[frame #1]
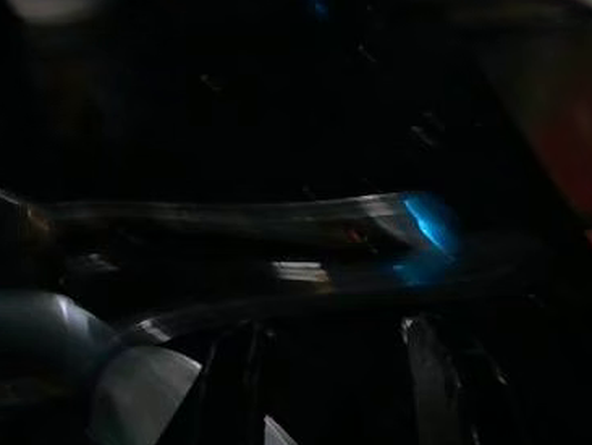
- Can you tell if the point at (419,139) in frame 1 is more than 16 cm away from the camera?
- Yes
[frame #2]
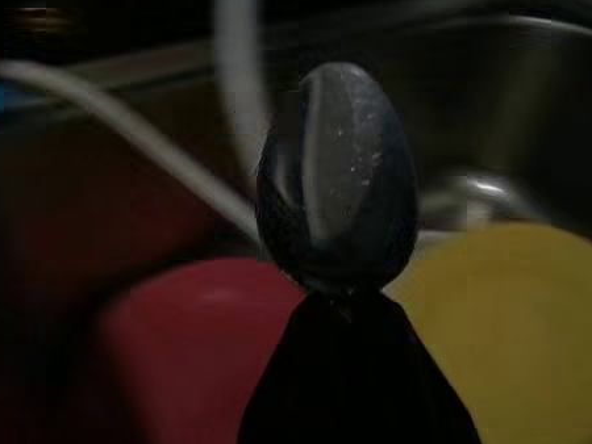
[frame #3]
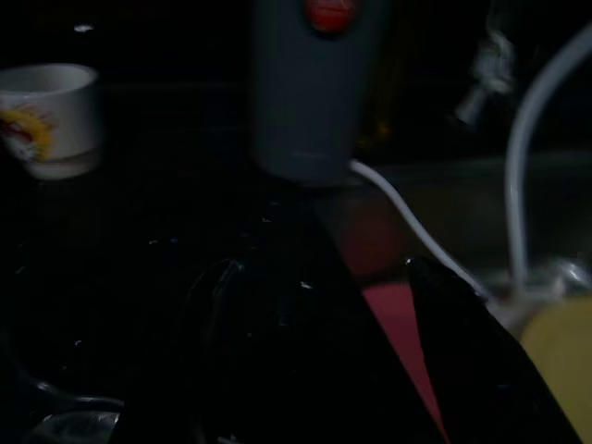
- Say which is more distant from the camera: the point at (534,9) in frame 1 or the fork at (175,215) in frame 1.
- The point at (534,9) in frame 1
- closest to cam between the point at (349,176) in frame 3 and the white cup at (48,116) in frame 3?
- The white cup at (48,116) in frame 3
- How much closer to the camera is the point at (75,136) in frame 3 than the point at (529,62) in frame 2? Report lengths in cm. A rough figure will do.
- 14 cm
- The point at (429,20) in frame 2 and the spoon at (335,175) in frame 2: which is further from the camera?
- The point at (429,20) in frame 2
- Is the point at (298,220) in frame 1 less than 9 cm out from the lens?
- No
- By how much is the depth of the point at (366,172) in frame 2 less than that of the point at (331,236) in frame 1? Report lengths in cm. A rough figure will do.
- 11 cm
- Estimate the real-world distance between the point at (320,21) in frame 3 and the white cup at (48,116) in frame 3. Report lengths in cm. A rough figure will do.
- 24 cm
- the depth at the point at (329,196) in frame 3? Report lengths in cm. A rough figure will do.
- 41 cm
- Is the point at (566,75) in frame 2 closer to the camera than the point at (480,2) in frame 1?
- No
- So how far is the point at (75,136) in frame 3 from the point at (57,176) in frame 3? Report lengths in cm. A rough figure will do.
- 4 cm
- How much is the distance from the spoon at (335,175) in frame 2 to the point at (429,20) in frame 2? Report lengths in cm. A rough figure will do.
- 38 cm
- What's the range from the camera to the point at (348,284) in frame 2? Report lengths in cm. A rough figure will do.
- 10 cm
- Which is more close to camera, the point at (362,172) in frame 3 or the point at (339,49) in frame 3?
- The point at (339,49) in frame 3
